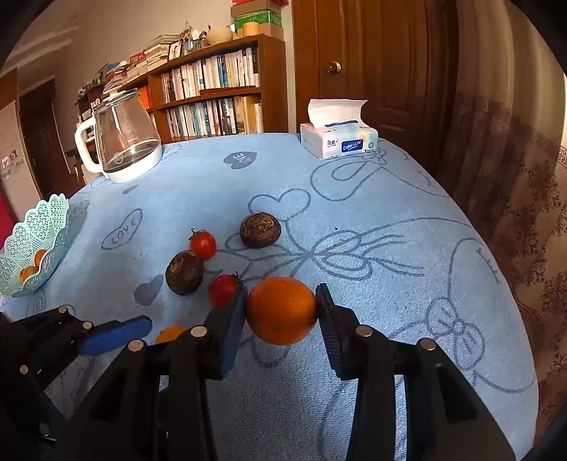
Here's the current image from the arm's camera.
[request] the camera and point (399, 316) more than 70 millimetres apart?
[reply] Yes.
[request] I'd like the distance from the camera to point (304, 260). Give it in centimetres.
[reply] Roughly 19.9 centimetres.
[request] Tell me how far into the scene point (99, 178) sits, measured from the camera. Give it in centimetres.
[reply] Close to 38.8 centimetres.
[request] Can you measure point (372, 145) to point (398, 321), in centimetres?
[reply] 34.0 centimetres or so.
